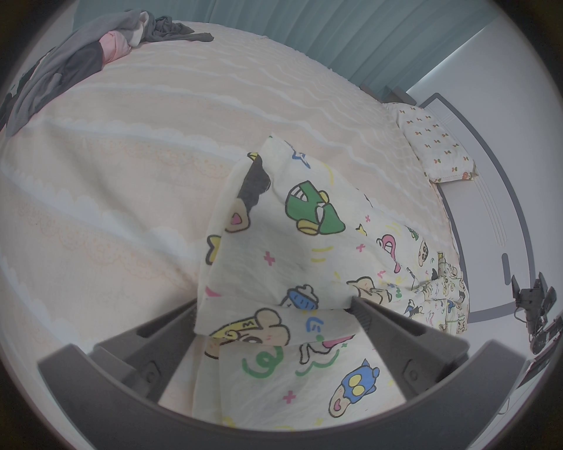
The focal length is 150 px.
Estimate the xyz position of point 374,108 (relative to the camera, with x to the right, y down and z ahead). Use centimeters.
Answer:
(45.8, -56.9, 55.4)

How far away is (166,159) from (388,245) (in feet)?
0.760

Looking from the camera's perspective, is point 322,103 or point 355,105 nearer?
point 322,103

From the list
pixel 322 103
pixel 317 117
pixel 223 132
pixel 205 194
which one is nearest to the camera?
pixel 205 194

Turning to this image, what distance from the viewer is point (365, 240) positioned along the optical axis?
0.129 metres

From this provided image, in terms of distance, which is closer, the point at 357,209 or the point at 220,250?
the point at 220,250

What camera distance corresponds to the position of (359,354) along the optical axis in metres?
0.090

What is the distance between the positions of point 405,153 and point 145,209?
2.317 ft

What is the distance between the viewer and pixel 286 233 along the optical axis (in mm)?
99

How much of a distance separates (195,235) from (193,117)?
109 mm

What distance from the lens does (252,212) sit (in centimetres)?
9.4

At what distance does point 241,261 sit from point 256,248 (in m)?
0.012

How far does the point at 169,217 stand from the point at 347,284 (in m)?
0.125

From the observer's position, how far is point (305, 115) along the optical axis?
0.179 m

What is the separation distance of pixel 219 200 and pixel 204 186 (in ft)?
0.049

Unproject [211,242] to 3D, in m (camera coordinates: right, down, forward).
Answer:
(-0.037, 0.009, 0.078)

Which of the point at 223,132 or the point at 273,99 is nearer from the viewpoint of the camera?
the point at 223,132

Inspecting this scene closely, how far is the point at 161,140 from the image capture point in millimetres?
87

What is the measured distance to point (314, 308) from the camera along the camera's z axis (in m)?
0.083

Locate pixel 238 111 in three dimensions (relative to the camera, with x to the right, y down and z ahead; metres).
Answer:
(-0.043, -0.115, 0.130)

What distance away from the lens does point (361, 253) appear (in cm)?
12.1

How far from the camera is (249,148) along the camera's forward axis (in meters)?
0.117

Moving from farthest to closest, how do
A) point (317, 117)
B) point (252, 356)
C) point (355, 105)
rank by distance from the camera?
point (355, 105)
point (317, 117)
point (252, 356)
